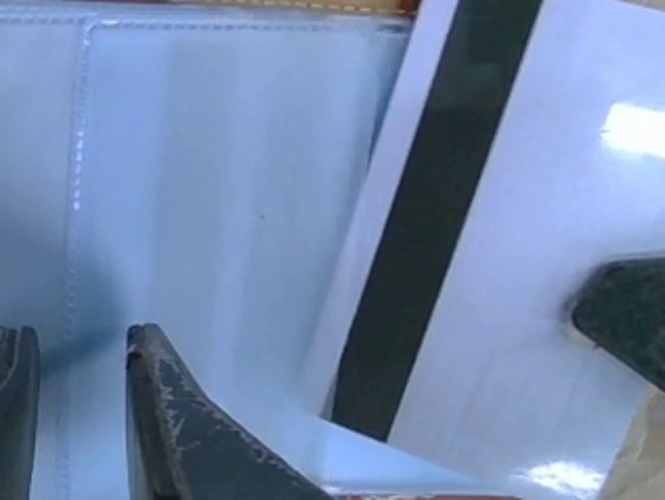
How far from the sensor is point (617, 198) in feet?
0.523

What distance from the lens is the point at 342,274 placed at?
16.9 centimetres

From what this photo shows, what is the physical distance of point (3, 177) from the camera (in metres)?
0.140

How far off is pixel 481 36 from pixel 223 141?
4.5cm

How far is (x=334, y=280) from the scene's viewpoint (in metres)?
0.170

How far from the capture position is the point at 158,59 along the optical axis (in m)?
0.146

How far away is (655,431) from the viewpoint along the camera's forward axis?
9.73 inches

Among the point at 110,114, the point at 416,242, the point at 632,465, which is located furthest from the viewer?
the point at 632,465

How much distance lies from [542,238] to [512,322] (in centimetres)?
1.6

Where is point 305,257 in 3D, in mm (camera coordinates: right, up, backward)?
(-6, -1, -169)

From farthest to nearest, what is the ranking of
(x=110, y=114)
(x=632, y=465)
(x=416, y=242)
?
(x=632, y=465), (x=416, y=242), (x=110, y=114)

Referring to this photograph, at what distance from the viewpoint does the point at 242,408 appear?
17.5 cm

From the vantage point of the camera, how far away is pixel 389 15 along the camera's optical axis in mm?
167

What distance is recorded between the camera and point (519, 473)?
0.581 ft

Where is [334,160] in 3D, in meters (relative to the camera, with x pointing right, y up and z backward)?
(0.000, 0.016, -0.165)

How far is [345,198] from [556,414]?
0.173 ft

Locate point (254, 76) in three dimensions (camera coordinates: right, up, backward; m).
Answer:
(-0.014, 0.030, -0.154)

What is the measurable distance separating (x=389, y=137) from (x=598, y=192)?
0.113 ft

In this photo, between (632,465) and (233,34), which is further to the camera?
(632,465)

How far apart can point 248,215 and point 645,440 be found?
0.134 m

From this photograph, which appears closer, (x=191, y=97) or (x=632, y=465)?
(x=191, y=97)

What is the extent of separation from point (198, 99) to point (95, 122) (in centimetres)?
1.8
